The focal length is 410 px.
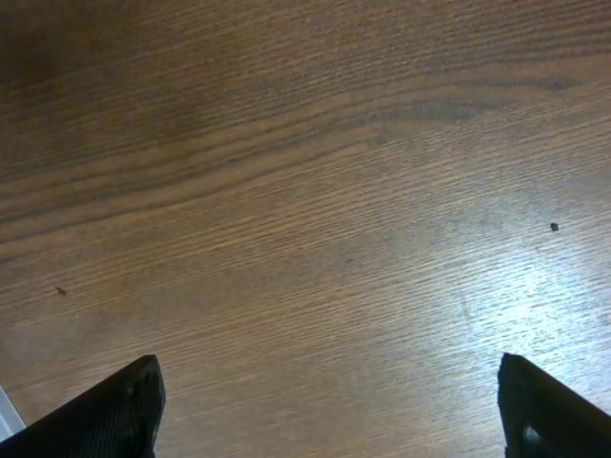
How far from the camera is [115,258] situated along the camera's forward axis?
212 millimetres

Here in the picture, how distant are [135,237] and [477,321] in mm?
187

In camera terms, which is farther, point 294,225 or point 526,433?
point 294,225

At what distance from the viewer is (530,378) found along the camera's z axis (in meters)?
0.079

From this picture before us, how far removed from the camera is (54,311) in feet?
0.714

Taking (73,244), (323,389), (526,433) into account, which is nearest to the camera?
(526,433)

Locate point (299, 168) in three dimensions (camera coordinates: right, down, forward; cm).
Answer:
(-0.2, -3.0, 20.2)

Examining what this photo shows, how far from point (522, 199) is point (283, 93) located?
0.435 ft

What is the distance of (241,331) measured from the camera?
0.223 metres

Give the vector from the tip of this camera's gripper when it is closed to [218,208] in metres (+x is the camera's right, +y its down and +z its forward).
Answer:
(-0.047, -0.045, 0.112)

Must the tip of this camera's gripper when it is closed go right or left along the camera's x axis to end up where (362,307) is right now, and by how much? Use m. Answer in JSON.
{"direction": "right", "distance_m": 0.027}

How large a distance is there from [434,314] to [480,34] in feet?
0.468

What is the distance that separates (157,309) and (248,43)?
0.140m

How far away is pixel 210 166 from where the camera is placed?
20.2 cm

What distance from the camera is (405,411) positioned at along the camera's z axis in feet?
0.777

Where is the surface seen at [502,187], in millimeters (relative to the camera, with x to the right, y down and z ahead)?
(101, -21, 207)

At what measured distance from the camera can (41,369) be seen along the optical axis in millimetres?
225

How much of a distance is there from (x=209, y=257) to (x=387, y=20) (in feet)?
0.467

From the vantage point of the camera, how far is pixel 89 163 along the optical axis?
20.0 cm

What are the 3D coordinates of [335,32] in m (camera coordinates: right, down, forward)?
(0.014, -0.090, 0.188)

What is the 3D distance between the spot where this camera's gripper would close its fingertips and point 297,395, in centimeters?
15.0

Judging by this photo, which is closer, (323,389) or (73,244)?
(73,244)

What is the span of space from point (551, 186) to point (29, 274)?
0.885ft

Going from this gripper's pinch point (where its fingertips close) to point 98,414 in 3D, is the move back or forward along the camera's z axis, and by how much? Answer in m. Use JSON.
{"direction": "back", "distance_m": 0.024}

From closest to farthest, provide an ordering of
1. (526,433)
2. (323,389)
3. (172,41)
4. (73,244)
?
1. (526,433)
2. (172,41)
3. (73,244)
4. (323,389)

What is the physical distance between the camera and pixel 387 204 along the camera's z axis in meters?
0.208
